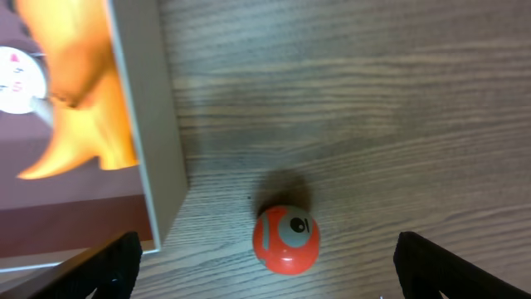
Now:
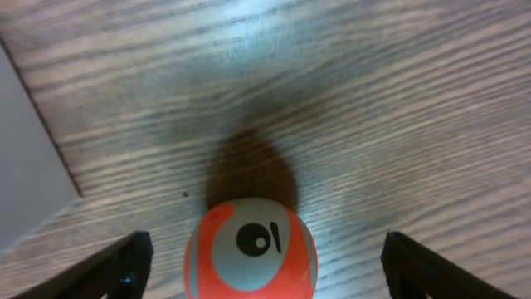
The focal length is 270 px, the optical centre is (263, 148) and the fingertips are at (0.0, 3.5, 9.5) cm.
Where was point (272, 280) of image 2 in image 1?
[305, 244]
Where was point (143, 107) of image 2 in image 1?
[238, 147]
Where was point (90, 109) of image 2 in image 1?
[208, 143]
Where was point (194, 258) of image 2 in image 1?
[267, 230]
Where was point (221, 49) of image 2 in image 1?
[288, 126]
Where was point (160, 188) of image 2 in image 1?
[235, 192]
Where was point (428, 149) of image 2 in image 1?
[382, 193]
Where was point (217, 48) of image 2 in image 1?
[286, 125]
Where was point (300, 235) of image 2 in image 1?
[316, 226]
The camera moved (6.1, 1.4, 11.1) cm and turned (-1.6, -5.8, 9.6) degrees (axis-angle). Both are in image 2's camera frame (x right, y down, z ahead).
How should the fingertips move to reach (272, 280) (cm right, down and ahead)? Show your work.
Match in image 1: (305, 244)
Lens distortion: small
Without the rotation = (305, 244) rotated by (1.6, 5.8, -9.6) degrees = (348, 227)
Shift in x = 348 - 272 = 76 px
Pixels from centre = 348 - 263 = 85 px
Depth = (focal length × move right - pixels from centre × move ahead) / shift = (270 × 6.1 - 85 × 11.1) / 76 = (1647 - 943.5) / 76 = 703.5 / 76 = 9.3 cm
Right of the camera = (x - centre x) × depth / focal length = (272 - 263) × 9.3 / 270 = 0.3 cm
Down from the camera = (y - centre y) × depth / focal length = (280 - 148) × 9.3 / 270 = 4.5 cm
Offset = (right, down, depth) - fingertips = (0.3, 4.5, 9.3) - (0.0, 3.5, 9.5) = (0.3, 1.0, -0.2) cm
Between the fingers? yes
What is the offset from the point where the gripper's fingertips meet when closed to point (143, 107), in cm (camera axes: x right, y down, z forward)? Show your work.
Match in image 1: (238, 147)
Lens distortion: small
Without the rotation = (238, 147) rotated by (1.6, 5.8, -9.6) degrees = (265, 141)
Shift in x = 265 - 143 = 122 px
Pixels from centre = 265 - 263 = 2 px
Depth = (focal length × move right - pixels from centre × move ahead) / shift = (270 × 6.1 - 2 × 11.1) / 122 = (1647 - 22.2) / 122 = 1624.8 / 122 = 13.3 cm
Right of the camera = (x - centre x) × depth / focal length = (143 - 263) × 13.3 / 270 = -5.9 cm
Down from the camera = (y - centre y) × depth / focal length = (107 - 148) × 13.3 / 270 = -2.0 cm
Offset = (right, down, depth) - fingertips = (-5.9, -2.0, 13.3) - (0.0, 3.5, 9.5) = (-5.9, -5.5, 3.8) cm
Between the fingers? no
